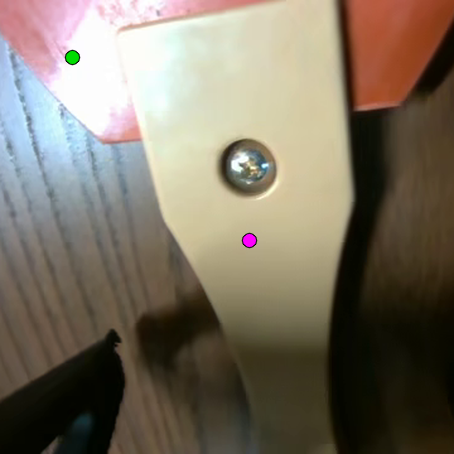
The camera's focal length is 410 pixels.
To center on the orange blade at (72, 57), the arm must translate left.
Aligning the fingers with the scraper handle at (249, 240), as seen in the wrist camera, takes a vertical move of 39 mm up.
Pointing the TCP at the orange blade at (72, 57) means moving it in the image up.
